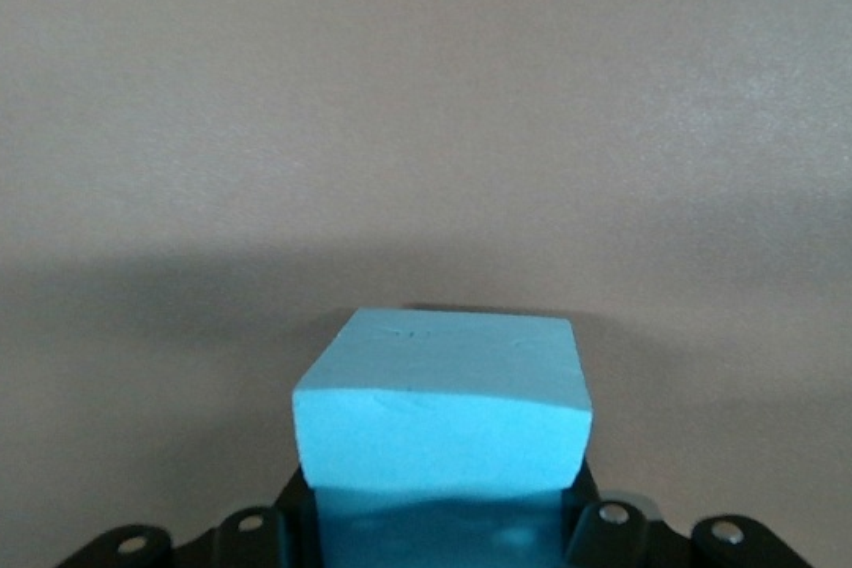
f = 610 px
How wide is the light blue block @ (423, 404) from the gripper's point of view?
0.059 meters
distance from camera to the light blue block @ (423, 404)?
0.122 meters
